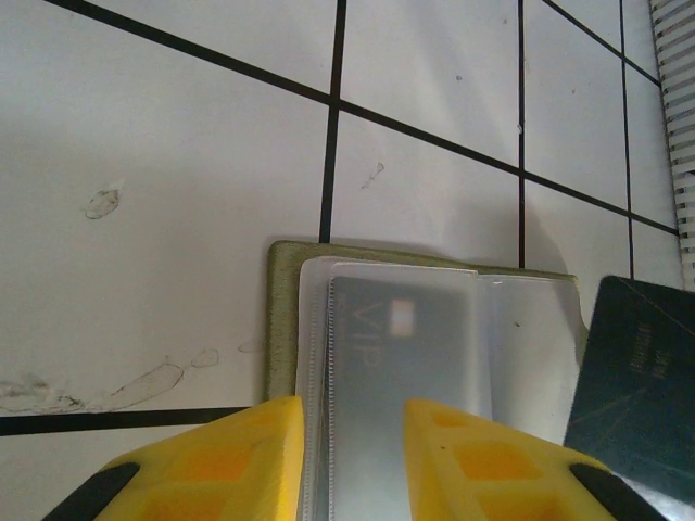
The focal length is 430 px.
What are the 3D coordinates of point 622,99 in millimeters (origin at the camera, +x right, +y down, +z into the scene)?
(167, -99, 256)

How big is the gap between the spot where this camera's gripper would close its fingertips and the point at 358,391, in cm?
3.1

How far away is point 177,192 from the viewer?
0.375 ft

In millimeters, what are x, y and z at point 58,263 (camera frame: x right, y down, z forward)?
(-67, 0, 99)

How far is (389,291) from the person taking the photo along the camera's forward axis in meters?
0.134

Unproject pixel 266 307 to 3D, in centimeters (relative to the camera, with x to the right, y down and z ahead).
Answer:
(-2.3, 1.3, 12.4)

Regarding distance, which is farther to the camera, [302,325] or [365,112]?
[365,112]

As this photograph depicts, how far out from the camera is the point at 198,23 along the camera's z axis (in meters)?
0.122

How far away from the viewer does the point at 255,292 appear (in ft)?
0.404

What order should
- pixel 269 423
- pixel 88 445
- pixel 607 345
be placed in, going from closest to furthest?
pixel 269 423, pixel 88 445, pixel 607 345

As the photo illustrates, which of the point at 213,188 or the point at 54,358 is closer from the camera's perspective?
the point at 54,358

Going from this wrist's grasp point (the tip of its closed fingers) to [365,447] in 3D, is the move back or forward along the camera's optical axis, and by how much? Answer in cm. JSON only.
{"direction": "forward", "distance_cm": 3.0}

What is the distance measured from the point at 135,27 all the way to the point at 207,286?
0.071 meters

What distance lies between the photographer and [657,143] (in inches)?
10.87

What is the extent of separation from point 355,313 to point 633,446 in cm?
9.5

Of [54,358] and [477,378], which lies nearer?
[54,358]

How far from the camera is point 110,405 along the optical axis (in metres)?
0.101

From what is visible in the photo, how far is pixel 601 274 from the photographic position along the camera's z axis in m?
0.224

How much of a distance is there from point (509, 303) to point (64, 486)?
148 mm

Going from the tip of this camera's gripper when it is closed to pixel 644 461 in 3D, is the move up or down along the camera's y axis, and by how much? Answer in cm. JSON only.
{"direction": "down", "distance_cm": 2.6}

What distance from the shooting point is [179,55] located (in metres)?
0.118

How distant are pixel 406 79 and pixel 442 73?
0.021 meters

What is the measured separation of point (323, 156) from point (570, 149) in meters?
0.149

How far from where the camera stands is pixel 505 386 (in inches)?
6.24

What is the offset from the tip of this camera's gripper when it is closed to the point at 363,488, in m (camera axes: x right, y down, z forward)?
(0.004, 0.030, 0.028)

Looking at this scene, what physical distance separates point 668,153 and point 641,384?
225mm

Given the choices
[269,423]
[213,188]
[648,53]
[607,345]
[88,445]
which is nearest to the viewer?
[269,423]
